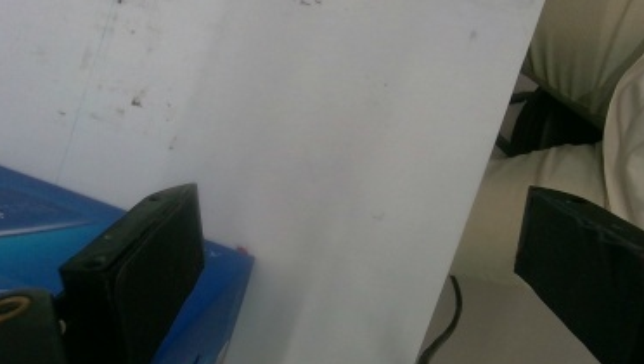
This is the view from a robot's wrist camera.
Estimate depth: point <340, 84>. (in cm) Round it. Approximately 28 cm.
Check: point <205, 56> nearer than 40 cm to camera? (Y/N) Y.
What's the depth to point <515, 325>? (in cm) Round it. Approximately 92 cm.
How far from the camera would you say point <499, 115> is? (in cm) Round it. Approximately 27 cm.
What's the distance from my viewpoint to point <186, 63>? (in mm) Approximately 283 mm.
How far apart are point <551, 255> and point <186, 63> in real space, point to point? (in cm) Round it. Approximately 27 cm.
